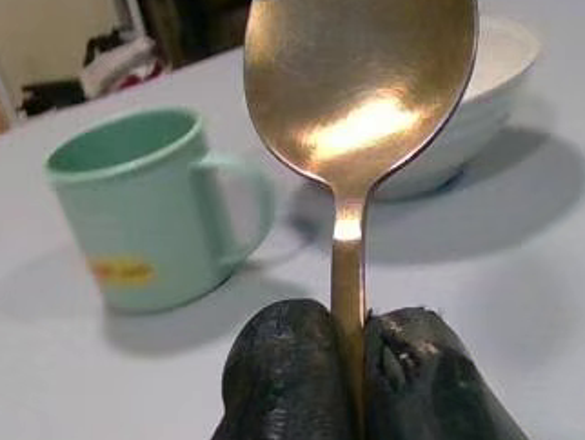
Operator: What is the distance between the camera and point [584, 399] in cm?
Robot: Roughly 26.1 centimeters.
Operator: Estimate how far from the lens point [545, 186] is. (in cm)
Robot: Roughly 39.4 centimeters.
Operator: Point [246, 431] is how far from the camera in cm?
Robot: Roughly 6.7 centimeters.
Operator: Point [500, 420] or point [556, 291]: which one is nearer the camera?
Robot: Point [500, 420].
